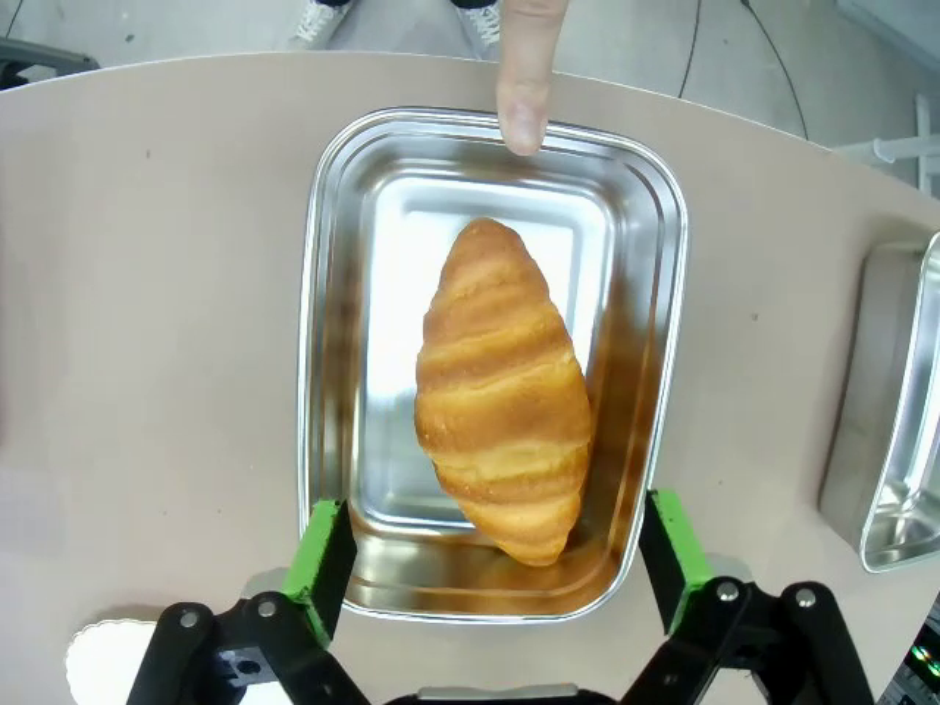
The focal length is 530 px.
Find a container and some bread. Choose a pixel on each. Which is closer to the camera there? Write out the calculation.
Container: at (595, 206), depth ≈ 21.4 cm
Bread: at (501, 404), depth ≈ 18.5 cm
Comparison: 18.5 < 21.4
Answer: bread
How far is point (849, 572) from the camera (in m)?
0.276
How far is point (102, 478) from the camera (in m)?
0.230
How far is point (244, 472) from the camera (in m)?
0.234
